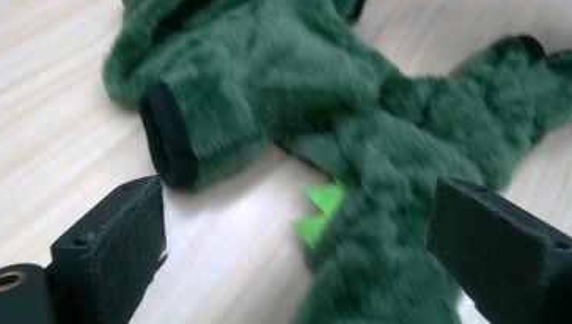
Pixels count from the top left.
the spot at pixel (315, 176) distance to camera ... 180 millimetres
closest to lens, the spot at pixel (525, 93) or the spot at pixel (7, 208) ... The spot at pixel (7, 208)
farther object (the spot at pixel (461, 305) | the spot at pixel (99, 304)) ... The spot at pixel (461, 305)
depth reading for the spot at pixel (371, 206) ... 149 millimetres
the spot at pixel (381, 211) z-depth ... 146 millimetres
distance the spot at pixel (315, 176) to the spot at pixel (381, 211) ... 44 millimetres
